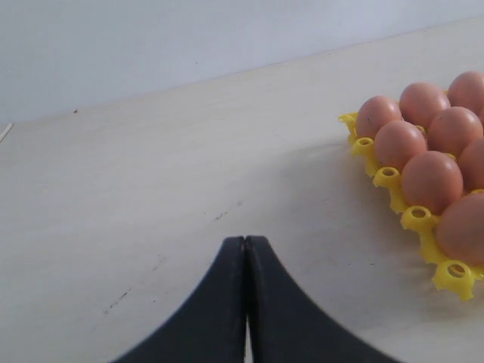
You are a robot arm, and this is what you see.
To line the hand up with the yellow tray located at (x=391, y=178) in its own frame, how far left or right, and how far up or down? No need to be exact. right 12 centimetres and down 4 centimetres
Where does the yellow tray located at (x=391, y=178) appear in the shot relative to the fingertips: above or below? above
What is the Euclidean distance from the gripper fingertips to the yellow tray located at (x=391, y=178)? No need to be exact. 22 centimetres
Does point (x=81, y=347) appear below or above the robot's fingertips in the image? below
